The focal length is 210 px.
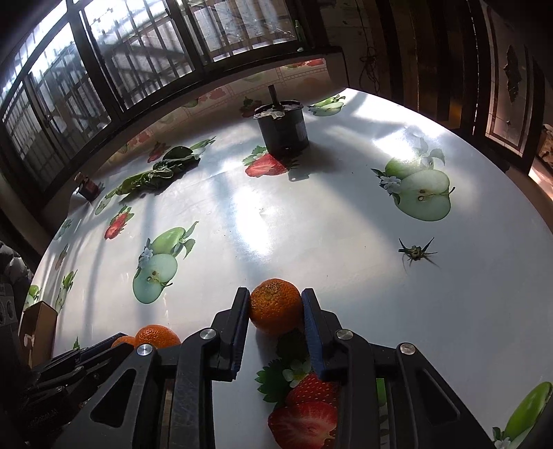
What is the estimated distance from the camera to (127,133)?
920 mm

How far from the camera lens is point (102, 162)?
3.239 ft

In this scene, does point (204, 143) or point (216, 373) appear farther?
point (204, 143)

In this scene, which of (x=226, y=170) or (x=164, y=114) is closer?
(x=226, y=170)

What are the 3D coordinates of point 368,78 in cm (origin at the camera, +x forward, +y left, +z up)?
(88.6, -55.8, 94.2)

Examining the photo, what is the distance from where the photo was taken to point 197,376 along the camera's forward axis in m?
0.055

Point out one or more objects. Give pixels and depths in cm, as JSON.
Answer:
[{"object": "dark cup", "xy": [282, 127], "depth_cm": 22.4}, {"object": "lone mandarin", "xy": [275, 307], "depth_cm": 10.6}]

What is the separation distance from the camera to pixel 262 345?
0.391ft

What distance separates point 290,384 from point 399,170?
0.671ft

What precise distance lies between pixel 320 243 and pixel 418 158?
0.138 metres

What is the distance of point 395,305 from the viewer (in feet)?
0.363

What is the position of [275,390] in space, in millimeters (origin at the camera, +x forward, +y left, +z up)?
(99, -2, -87)

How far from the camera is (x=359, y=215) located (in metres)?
0.163

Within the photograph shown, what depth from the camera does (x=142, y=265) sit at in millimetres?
197

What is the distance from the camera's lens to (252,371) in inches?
4.33

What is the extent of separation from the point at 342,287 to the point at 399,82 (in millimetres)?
1257

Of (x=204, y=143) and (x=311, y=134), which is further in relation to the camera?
(x=204, y=143)

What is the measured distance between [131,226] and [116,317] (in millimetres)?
145
